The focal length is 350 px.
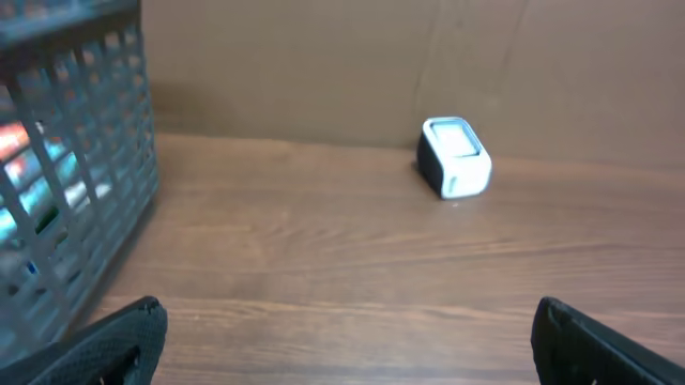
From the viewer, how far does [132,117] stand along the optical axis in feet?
1.223

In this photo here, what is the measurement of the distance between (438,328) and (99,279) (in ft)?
1.152

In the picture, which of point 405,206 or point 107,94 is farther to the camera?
point 405,206

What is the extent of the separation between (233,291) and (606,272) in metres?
0.486

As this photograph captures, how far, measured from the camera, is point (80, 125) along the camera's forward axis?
0.923 feet

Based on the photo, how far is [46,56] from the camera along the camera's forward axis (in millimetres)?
228

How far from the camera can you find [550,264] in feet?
1.543

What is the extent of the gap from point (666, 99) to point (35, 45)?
36.37 inches

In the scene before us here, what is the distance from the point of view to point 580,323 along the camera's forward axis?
3.02 inches

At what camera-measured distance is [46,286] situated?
0.261 meters

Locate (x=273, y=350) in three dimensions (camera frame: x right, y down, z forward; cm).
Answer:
(-6.9, 15.3, 33.8)

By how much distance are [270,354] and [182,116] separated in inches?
20.21

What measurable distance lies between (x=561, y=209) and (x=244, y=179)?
530 millimetres

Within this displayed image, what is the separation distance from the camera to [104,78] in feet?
1.014

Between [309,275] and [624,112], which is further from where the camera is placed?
[624,112]

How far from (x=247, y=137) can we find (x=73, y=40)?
0.434 metres

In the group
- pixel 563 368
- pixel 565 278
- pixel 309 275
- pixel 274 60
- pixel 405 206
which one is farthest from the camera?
pixel 274 60

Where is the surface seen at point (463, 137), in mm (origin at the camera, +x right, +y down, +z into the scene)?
(203, -95, 585)

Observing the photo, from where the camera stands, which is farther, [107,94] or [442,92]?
[442,92]

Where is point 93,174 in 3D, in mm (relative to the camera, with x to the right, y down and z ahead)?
(-225, -17, 310)

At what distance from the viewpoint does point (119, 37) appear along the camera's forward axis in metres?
0.322

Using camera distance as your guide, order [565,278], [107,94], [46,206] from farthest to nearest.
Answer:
[565,278], [107,94], [46,206]

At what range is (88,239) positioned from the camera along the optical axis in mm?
312
